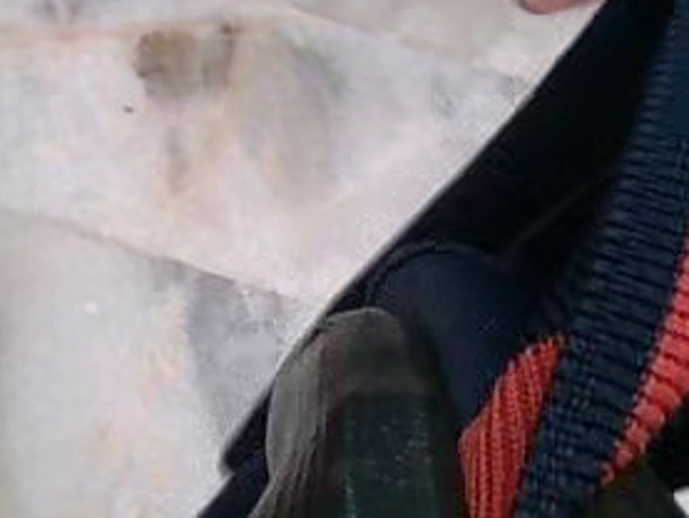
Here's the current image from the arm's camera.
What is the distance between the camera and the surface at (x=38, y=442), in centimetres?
Approx. 77.1 centimetres
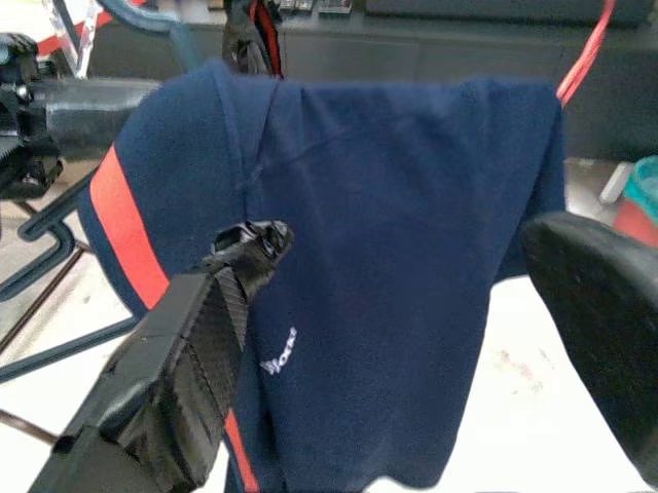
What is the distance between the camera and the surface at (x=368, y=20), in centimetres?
Approx. 96.7 centimetres
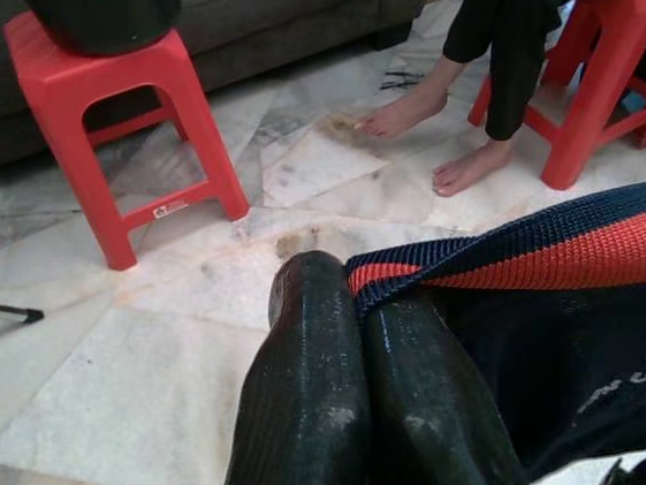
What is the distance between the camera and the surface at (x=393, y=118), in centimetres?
Approx. 108.8 centimetres
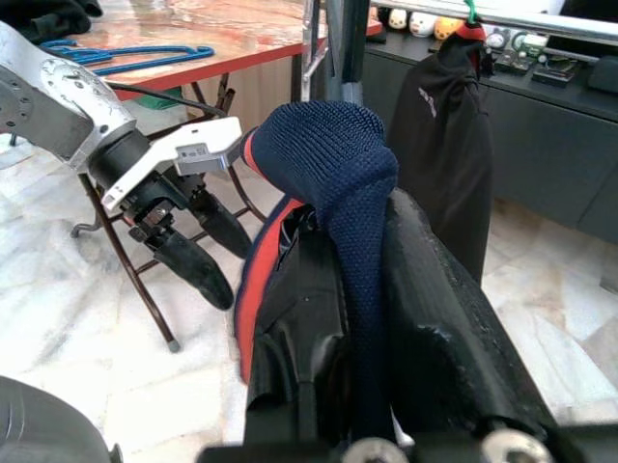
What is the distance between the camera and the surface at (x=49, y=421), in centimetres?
Approx. 33.9 centimetres
